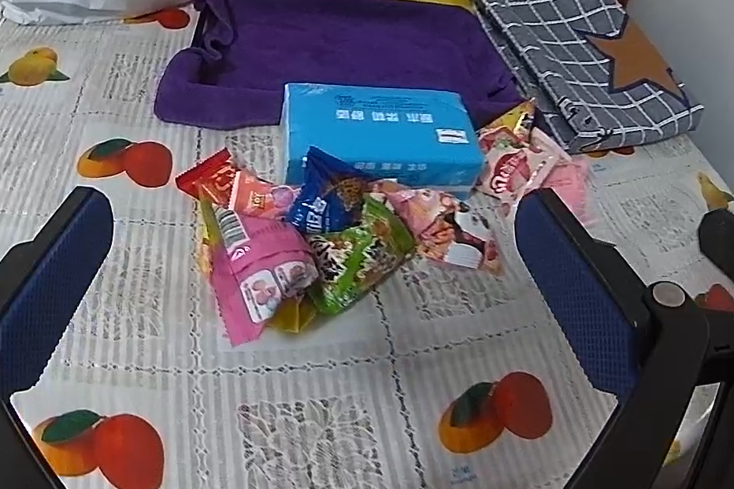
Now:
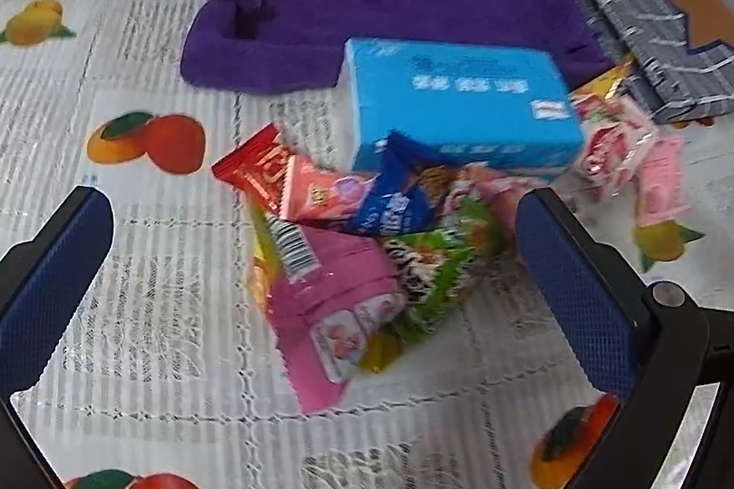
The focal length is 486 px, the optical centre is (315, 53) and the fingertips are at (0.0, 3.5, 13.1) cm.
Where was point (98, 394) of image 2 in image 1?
[76, 349]
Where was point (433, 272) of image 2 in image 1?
[343, 255]
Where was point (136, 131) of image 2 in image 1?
[117, 154]
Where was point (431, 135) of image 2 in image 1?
[347, 153]
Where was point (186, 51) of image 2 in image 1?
[159, 94]
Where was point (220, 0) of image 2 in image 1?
[188, 52]
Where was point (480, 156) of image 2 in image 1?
[390, 172]
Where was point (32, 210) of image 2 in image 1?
[31, 211]
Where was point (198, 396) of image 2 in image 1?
[157, 352]
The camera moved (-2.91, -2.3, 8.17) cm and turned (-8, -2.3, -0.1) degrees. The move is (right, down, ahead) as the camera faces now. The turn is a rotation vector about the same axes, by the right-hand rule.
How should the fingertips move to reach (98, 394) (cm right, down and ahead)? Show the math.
Same point in image 1: (76, 349)
Lens distortion: too large to triangulate
Depth ≈ 18.3 cm
Right of the camera ≈ -11.0 cm
Down from the camera ≈ 17.3 cm
From the fingertips = (right, down, depth) − fingertips = (-11.0, 17.3, 18.3) − (0.0, 3.5, 13.1) = (-11.0, 13.8, 5.2) cm
Between the fingers? no
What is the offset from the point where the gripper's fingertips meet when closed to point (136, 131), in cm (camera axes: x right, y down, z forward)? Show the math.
Same point in image 1: (117, 154)
Lens distortion: too large to triangulate
Depth ≈ 31.4 cm
Right of the camera ≈ -12.2 cm
Down from the camera ≈ 5.4 cm
From the fingertips = (right, down, depth) − fingertips = (-12.2, 5.4, 31.4) − (0.0, 3.5, 13.1) = (-12.2, 1.9, 18.3) cm
Between the fingers? no
